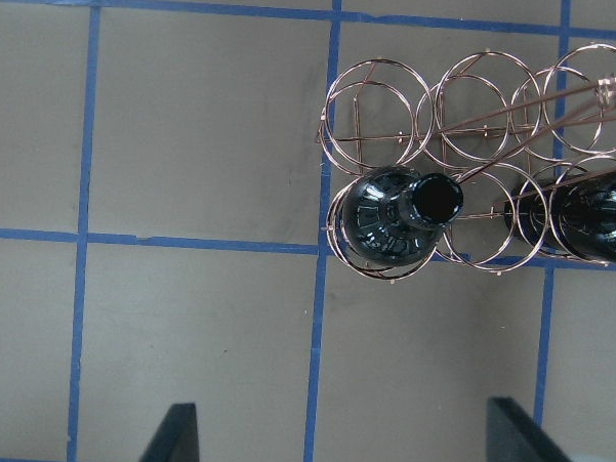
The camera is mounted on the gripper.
pixel column 36, row 249 depth: 47.8 centimetres
pixel column 131, row 19 distance from lens: 47.4 centimetres
farther item, pixel column 539, row 228 vs pixel column 250, row 416: pixel column 250, row 416
pixel column 96, row 179 depth from viewpoint: 47.7 centimetres
dist pixel column 131, row 19 to pixel column 563, row 317: 53.3 centimetres
depth to pixel column 53, row 454: 48.4 centimetres
